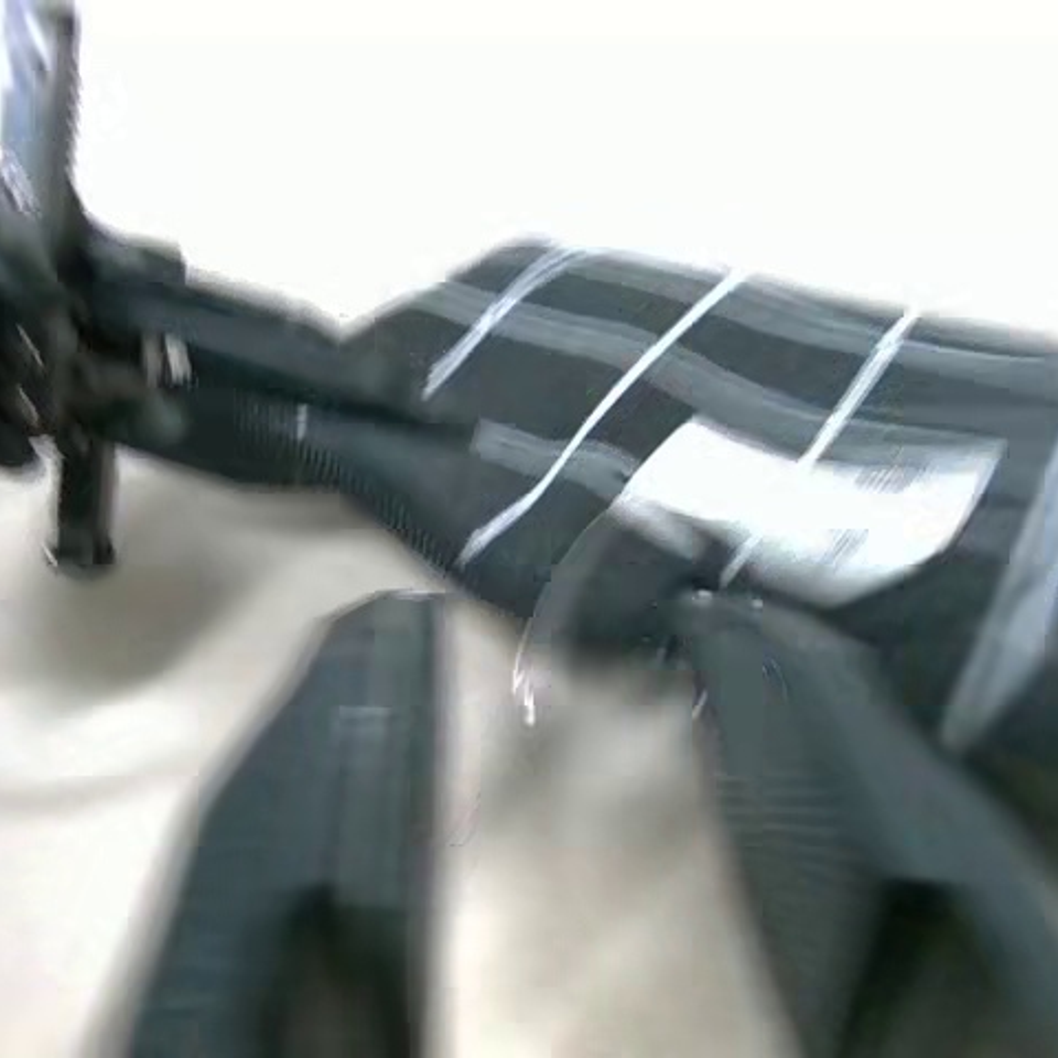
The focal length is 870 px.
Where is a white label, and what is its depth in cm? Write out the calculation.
Pixel: (829, 530)
Endpoints: (618, 502), (961, 528)
Apparent size = sqrt((961 - 618)^2 + (528 - 502)^2) = 344 px
True size: about 5.4 cm
Depth = focal length * true size / apparent size = 870 * 5.4 / 344 = 13.7 cm
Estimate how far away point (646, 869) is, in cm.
13.4
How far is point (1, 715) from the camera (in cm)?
18.2
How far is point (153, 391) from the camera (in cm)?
17.0
